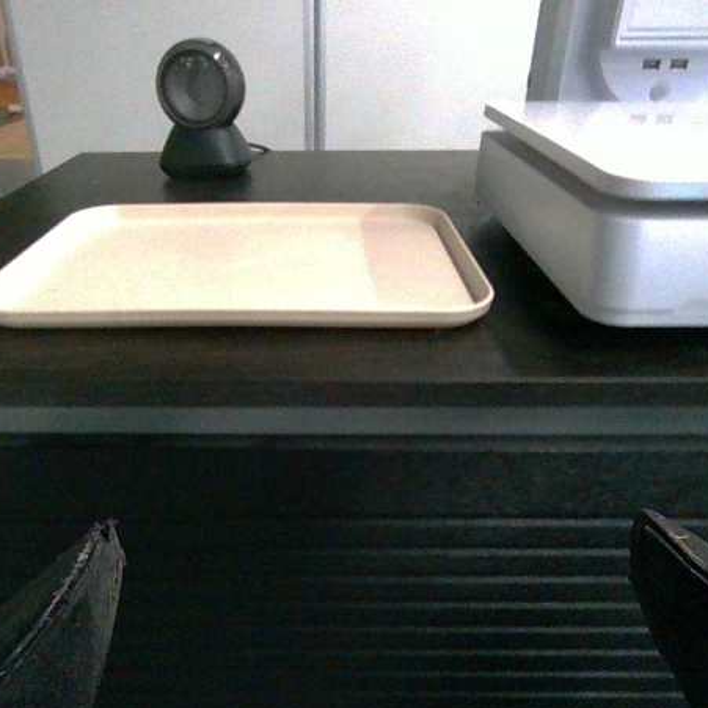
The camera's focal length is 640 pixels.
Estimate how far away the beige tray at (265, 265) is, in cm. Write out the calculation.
Real size ≈ 30.4 cm
Opposite edges: (8, 265), (476, 265)
Apparent size = 476 - 8 = 468 px
Distance from the camera = focal length · real size / apparent size = 640 · 30.4 / 468 = 41.6 cm
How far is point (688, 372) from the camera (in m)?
0.306
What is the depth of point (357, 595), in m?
0.367
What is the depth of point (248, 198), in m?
0.597
